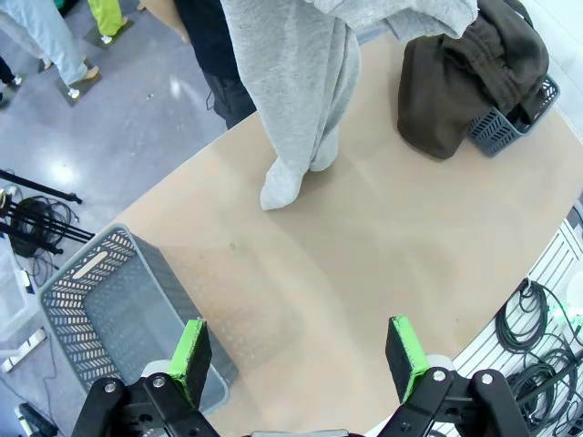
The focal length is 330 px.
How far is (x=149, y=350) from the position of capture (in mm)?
518

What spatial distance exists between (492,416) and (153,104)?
1909 millimetres

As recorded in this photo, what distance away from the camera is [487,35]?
1.306 ft

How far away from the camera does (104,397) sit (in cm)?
8.1

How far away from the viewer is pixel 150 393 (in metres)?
0.087

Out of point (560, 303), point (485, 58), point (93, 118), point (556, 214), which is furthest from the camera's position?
point (93, 118)

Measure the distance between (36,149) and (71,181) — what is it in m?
0.460

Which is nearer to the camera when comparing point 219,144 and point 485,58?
point 485,58

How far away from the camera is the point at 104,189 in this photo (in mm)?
1539

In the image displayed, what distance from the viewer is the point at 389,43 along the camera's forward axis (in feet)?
2.157

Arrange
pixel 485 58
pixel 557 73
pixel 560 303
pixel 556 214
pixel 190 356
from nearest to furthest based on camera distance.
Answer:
pixel 190 356 → pixel 485 58 → pixel 556 214 → pixel 560 303 → pixel 557 73

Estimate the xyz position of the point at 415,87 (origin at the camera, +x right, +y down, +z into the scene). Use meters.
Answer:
(0.214, -0.227, 0.506)

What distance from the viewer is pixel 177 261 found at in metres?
0.559

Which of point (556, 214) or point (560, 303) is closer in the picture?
point (556, 214)

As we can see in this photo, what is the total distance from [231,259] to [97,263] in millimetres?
235

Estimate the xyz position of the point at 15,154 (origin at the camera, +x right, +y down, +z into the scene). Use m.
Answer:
(-1.856, -0.444, 1.632)

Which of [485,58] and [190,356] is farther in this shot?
[485,58]

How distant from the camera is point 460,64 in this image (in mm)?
450

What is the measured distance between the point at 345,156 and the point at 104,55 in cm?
205.8

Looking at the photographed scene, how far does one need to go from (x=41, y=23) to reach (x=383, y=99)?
1.740 m

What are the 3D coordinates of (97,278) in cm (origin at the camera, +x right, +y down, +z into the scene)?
(-35.4, 10.6, 52.3)

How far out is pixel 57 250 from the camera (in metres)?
1.423

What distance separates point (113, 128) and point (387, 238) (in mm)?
1673
